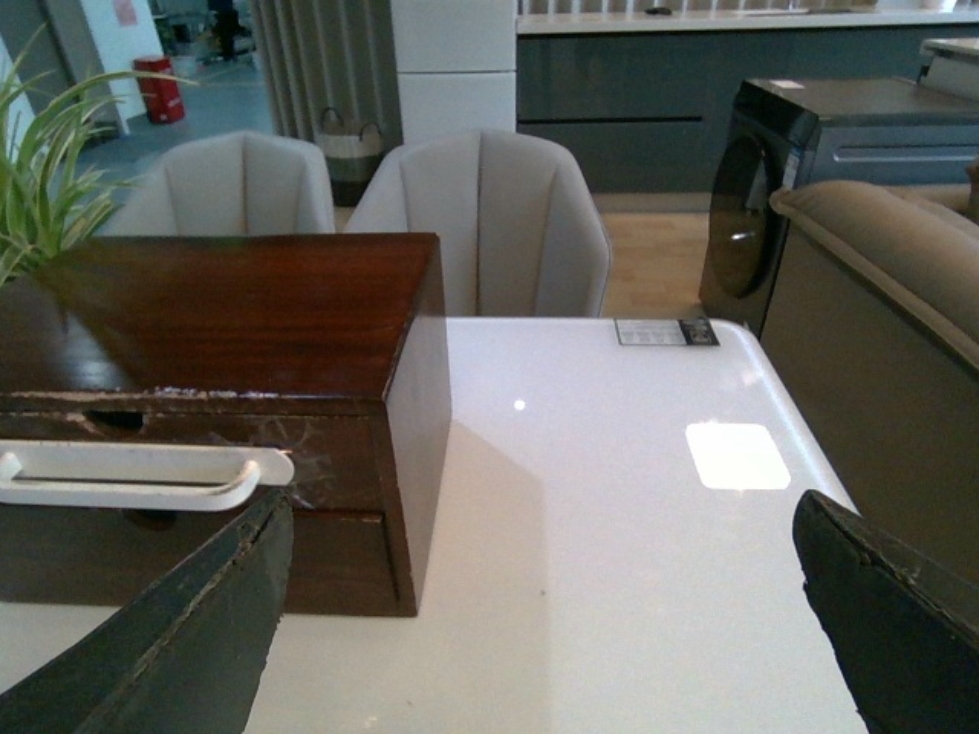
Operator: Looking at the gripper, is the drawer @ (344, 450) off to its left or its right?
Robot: Left
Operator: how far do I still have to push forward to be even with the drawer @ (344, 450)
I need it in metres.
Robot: About 0.220m
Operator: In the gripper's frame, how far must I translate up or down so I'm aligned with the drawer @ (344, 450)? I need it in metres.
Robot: Down: 0.155m
